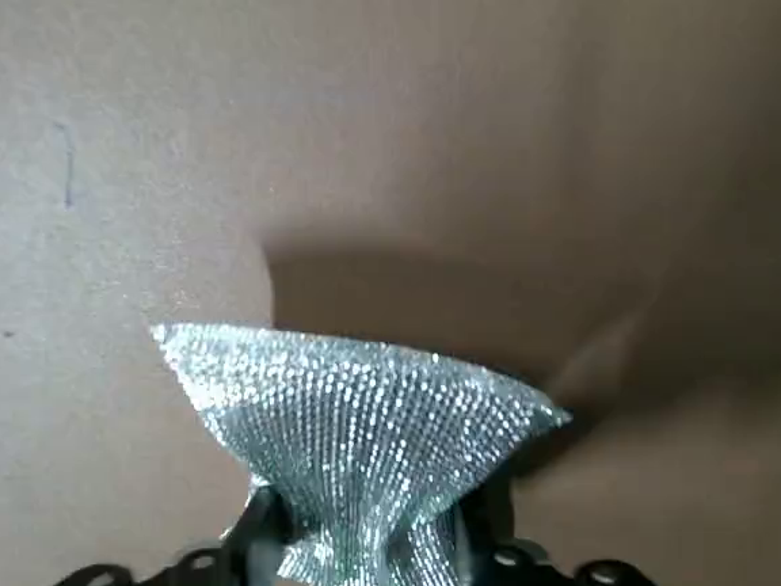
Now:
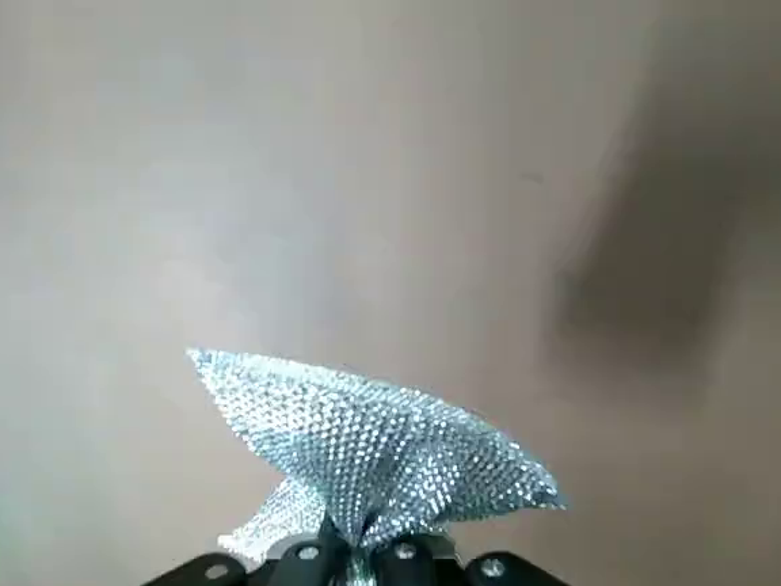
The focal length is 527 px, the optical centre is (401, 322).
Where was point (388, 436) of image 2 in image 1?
moved
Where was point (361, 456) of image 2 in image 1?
moved
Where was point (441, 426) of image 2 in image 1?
moved
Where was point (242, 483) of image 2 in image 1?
out of view
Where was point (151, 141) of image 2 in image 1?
out of view
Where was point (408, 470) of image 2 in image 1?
moved
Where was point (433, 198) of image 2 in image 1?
out of view
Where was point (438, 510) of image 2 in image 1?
moved
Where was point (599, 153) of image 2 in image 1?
out of view
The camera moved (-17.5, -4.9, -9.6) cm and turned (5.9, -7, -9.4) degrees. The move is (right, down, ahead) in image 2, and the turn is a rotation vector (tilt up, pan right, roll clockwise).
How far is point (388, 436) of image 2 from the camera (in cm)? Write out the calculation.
In image 1: it moved, so can't triangulate
Estimated depth ≈ 11.9 cm
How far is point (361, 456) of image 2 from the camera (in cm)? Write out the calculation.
In image 1: it moved, so can't triangulate
Estimated depth ≈ 12.0 cm
